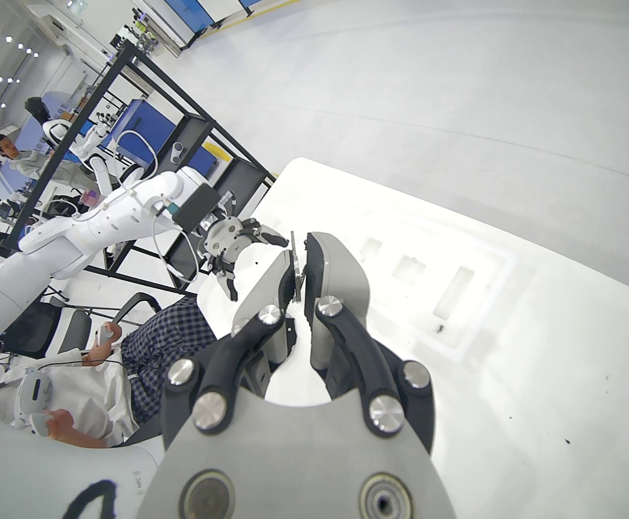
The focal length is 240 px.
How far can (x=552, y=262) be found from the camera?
356mm

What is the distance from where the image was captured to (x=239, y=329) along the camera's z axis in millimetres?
83

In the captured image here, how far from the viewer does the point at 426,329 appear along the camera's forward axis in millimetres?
398

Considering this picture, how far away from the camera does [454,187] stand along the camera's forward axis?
1122 millimetres

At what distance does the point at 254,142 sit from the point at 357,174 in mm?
1336

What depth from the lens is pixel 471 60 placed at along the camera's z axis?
1.336m

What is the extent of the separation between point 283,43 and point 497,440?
13.213 ft

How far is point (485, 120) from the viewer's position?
45.58 inches

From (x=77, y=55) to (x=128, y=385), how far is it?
684.1 centimetres

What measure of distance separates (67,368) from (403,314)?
1.127 metres

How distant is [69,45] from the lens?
13.116 ft

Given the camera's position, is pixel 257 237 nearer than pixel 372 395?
No

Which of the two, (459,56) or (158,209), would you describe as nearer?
(158,209)

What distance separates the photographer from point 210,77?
3705 mm

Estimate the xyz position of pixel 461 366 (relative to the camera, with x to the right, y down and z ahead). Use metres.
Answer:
(0.258, 0.191, 0.375)

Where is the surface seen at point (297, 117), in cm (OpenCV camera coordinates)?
(-9.3, -120.8, 206.6)

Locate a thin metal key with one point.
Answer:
(293, 256)

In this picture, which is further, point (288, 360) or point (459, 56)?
point (459, 56)
